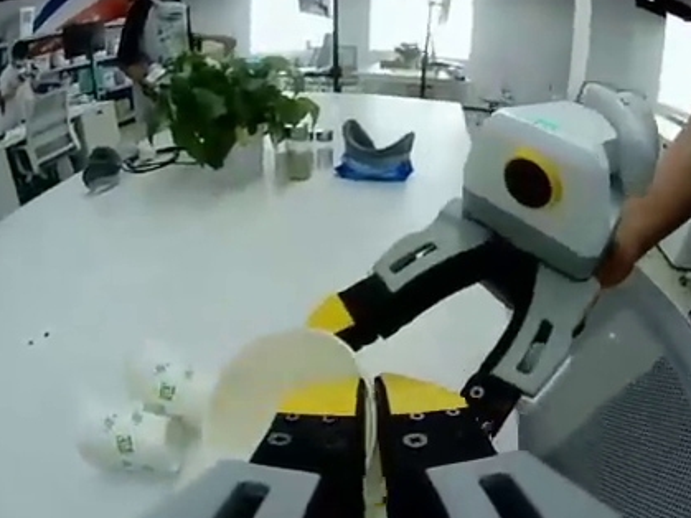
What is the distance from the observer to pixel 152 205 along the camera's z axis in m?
0.69

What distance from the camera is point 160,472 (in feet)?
0.83

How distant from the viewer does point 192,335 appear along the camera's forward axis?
0.40m

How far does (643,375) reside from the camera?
0.21m

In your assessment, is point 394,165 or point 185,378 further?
point 394,165

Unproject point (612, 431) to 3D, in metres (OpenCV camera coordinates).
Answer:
(0.238, 0.172, 0.222)

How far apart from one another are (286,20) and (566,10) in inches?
177.88

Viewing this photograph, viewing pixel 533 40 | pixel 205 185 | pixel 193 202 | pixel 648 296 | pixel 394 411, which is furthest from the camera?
pixel 533 40

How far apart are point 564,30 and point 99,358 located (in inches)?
239.02

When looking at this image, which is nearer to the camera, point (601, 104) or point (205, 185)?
point (601, 104)

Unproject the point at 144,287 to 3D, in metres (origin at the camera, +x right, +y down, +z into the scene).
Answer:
(-0.307, 0.053, 0.471)

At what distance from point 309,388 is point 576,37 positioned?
223.04 inches

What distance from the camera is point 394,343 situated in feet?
1.32

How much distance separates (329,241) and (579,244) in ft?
1.57

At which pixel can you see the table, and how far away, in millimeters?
(81, 279), 470 millimeters

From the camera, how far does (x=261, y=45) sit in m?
4.87

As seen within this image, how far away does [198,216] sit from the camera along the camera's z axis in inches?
25.52

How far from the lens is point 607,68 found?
3.16m
